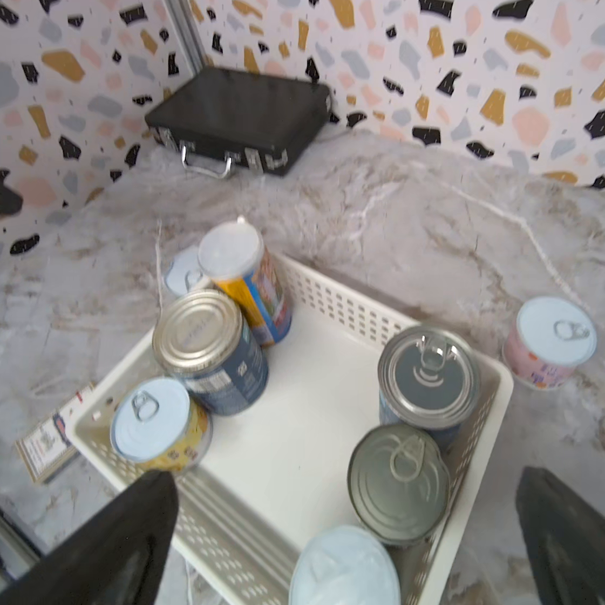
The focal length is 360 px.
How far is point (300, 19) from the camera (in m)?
0.645
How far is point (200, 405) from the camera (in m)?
0.386
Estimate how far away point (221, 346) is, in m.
0.332
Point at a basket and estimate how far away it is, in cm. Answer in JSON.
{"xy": [265, 494], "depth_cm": 36.0}
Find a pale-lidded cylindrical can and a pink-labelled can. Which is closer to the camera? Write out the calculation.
Pale-lidded cylindrical can: at (207, 351), depth ≈ 33.1 cm
Pink-labelled can: at (552, 337), depth ≈ 36.8 cm
Compare the depths: 33.1 < 36.8
Closer: pale-lidded cylindrical can
